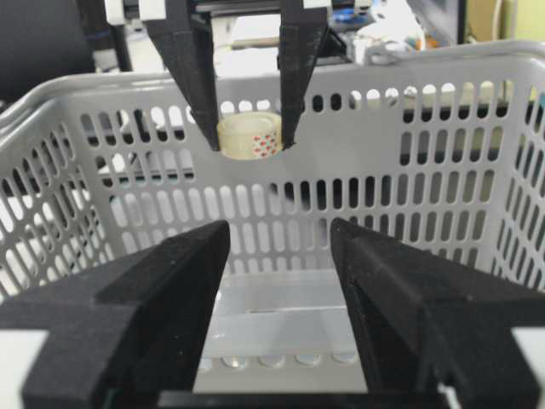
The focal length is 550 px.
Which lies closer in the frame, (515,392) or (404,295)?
(515,392)

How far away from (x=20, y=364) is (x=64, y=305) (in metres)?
0.010

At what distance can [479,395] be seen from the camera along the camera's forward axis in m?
0.068

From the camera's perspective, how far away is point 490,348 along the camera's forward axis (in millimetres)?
76

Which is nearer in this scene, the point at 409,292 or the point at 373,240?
the point at 409,292

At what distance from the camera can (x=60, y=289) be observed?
91mm

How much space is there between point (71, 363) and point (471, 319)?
0.057 meters

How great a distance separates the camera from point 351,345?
0.220m

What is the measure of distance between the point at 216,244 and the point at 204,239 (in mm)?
11

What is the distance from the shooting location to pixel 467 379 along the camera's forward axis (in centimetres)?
7.0

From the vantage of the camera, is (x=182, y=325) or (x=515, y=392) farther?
(x=182, y=325)

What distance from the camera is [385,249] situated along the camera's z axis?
4.61 inches

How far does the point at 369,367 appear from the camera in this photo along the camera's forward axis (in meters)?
0.120

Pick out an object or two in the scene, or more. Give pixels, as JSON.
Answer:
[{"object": "tape", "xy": [250, 137]}, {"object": "box", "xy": [282, 331]}]

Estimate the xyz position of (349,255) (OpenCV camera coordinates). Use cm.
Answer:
(1.9, 1.0, 13.2)

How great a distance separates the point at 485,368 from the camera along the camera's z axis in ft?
0.239

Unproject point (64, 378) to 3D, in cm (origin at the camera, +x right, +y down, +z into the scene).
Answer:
(-2.8, 2.3, 7.6)
